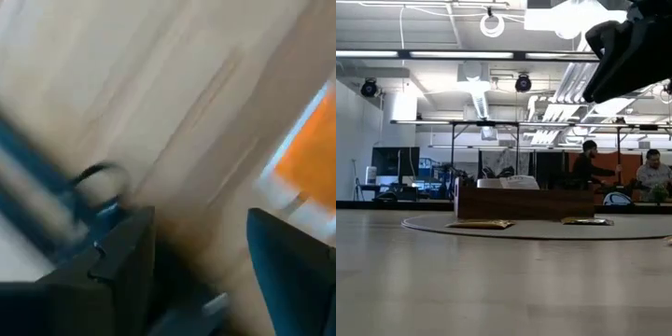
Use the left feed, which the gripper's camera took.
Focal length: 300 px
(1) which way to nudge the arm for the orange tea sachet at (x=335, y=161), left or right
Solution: right
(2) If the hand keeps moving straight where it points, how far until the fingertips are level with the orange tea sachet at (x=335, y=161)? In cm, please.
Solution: The orange tea sachet at (x=335, y=161) is 10.7 cm ahead.
